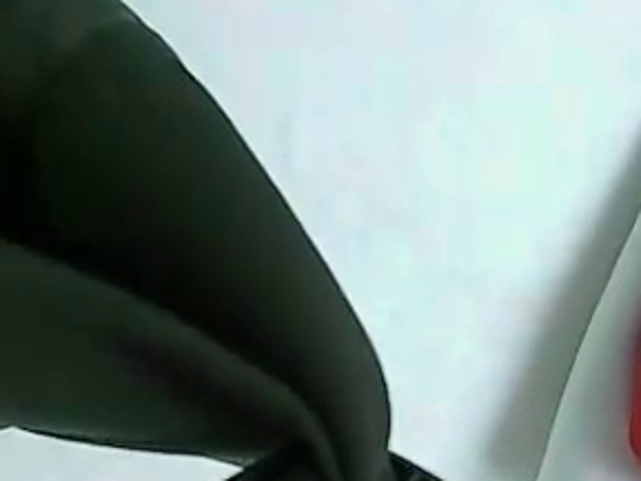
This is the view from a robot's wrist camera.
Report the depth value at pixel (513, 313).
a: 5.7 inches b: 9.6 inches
b
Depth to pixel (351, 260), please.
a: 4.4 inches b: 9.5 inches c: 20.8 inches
b
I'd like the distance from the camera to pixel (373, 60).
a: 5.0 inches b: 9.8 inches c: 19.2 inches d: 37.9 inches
b
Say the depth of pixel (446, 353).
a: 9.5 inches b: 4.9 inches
a
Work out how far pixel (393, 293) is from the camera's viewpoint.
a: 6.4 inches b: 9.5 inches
b
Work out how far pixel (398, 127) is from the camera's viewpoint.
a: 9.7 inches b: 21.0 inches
a
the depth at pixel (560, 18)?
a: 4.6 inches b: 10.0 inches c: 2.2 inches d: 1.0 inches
b
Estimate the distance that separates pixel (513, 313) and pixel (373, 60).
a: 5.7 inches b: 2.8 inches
b
